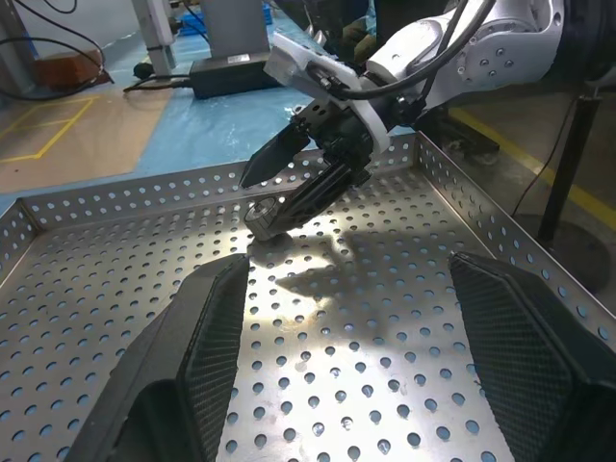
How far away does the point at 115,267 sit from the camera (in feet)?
1.023

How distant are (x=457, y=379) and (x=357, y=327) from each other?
6.3 centimetres

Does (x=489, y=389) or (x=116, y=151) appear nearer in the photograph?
(x=489, y=389)

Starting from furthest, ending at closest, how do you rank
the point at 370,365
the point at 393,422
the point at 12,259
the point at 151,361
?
the point at 12,259, the point at 370,365, the point at 393,422, the point at 151,361

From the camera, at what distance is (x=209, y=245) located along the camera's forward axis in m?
0.321

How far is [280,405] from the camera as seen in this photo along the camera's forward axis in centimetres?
20.0

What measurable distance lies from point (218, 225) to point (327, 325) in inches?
6.10

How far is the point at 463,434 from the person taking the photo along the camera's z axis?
178 mm

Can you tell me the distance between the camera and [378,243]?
0.300 m

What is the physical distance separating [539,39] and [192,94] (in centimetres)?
60.6

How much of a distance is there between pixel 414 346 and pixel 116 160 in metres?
0.446

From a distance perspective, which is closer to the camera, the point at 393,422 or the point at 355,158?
the point at 393,422

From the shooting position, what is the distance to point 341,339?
0.755 ft

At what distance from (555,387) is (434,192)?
0.299 m

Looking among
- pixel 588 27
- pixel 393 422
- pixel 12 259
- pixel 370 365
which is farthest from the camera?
pixel 12 259

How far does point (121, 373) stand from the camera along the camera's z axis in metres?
0.062

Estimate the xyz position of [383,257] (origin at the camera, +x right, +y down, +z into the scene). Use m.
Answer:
(0.057, 0.017, 0.286)

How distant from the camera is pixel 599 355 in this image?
6.1 cm

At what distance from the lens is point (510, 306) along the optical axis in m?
0.075

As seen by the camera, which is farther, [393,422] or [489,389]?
[393,422]

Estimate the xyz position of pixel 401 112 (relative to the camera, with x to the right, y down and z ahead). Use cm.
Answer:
(6.9, -9.1, 27.6)

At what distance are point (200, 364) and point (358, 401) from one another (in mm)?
153

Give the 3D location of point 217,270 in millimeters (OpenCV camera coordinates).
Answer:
(-21, 8, 87)
